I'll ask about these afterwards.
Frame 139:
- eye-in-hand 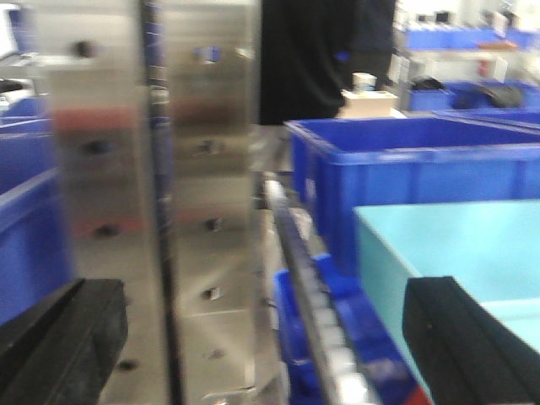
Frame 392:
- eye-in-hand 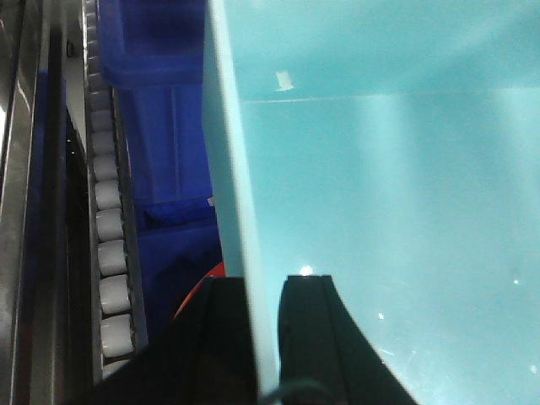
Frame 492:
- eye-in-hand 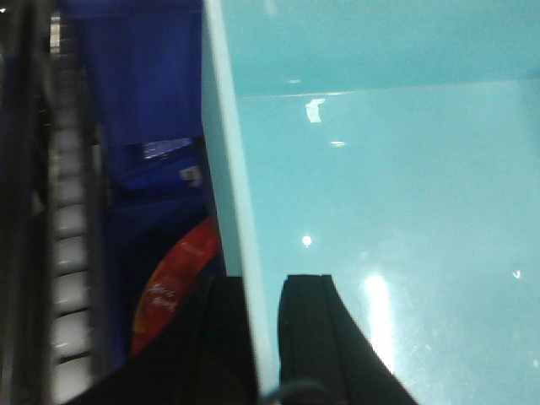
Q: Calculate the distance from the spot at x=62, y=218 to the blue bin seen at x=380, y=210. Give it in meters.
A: 0.328 metres
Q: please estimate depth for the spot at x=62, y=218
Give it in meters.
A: 0.422 metres
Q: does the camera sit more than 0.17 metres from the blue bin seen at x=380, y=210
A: yes
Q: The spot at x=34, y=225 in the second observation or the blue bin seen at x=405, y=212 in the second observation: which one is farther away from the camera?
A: the spot at x=34, y=225 in the second observation
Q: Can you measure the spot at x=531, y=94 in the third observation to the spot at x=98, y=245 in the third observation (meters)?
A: 0.382 metres
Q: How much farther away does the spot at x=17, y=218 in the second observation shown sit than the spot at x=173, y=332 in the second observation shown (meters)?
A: 0.288 metres
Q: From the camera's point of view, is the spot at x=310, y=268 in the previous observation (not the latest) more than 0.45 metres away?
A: no
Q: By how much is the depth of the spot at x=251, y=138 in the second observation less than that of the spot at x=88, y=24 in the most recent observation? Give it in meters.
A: 0.085 metres
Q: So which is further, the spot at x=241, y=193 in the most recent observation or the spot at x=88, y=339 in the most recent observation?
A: the spot at x=88, y=339 in the most recent observation
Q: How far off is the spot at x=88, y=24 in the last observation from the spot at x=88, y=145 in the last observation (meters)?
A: 0.198 metres
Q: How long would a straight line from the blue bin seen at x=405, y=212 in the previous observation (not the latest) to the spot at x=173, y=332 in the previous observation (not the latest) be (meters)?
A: 0.167 metres
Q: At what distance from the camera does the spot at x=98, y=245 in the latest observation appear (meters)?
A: 0.412 metres
